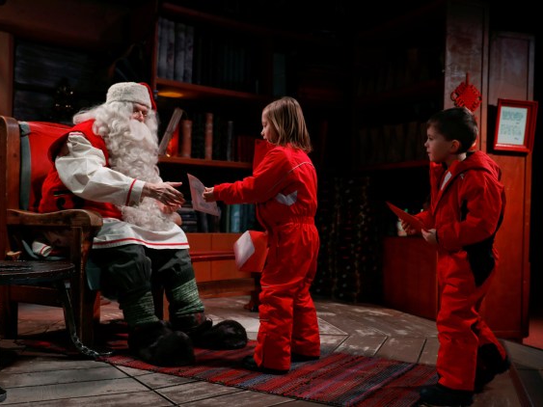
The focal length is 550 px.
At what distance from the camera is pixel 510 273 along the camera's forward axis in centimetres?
341

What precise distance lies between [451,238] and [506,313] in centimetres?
200

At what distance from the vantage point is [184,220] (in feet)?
12.6

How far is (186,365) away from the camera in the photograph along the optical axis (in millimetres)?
2067

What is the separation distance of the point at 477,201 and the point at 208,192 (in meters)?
0.98

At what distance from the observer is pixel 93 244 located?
216 centimetres

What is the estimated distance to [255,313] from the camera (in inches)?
131

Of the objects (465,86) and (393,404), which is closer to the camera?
(393,404)

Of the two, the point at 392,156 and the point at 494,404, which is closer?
the point at 494,404

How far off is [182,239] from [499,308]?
6.96ft

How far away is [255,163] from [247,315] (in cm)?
121

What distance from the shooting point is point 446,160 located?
1.89m

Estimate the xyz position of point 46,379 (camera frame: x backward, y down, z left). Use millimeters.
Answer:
(-1825, 588, 751)

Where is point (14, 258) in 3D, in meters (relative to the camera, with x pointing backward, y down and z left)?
(-2.21, 0.22, 1.04)

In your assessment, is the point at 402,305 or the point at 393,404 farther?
the point at 402,305

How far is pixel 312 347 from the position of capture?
2.21 m

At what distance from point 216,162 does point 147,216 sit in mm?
1611

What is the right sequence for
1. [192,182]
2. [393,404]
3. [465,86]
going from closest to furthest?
[393,404] → [192,182] → [465,86]

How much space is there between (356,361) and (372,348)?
0.30 m

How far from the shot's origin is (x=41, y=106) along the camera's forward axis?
3.71m

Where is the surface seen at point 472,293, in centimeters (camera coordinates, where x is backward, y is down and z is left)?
(-170, 28, -62)

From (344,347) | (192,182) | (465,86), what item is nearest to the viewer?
(192,182)

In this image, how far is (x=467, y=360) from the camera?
1.67 metres
